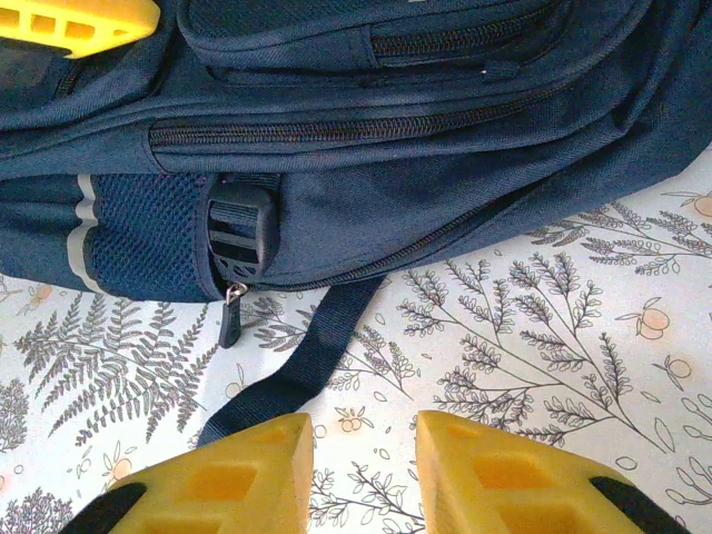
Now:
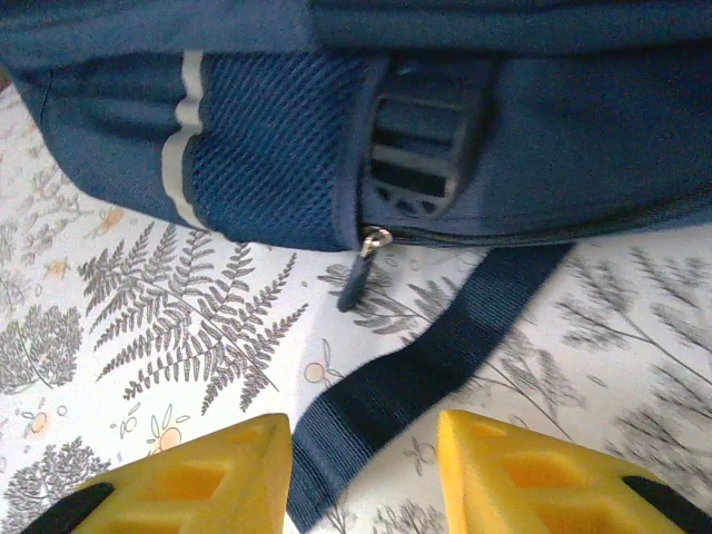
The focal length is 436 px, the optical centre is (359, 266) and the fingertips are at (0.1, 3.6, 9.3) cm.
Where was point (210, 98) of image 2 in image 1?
[101, 200]
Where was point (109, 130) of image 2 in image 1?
[23, 227]
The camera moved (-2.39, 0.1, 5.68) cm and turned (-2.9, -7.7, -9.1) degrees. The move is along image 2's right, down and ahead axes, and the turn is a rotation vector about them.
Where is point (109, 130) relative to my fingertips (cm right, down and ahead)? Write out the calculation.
In image 1: (23, 227)
Lens distortion: small
Without the rotation = (23, 227) rotated by (2.9, 7.7, 9.1) degrees = (117, 165)
Parallax in y = 165 - 130 = 35 px
Pixels from centre = 165 - 266 = -101 px
Depth = (focal length * move down - pixels from centre * move ahead) / parallax = (436 * 0.1 - (-101) * 5.68) / 35 = (43.6 - (-573.68)) / 35 = 617.28 / 35 = 17.6 cm
Right of the camera ≈ -10.2 cm
Down from the camera ≈ -5.6 cm
From the fingertips = (right, down, depth) - fingertips = (-10.2, -5.6, 17.6) - (0.1, 3.6, 9.3) = (-10.3, -9.2, 8.3) cm
Between the fingers? no
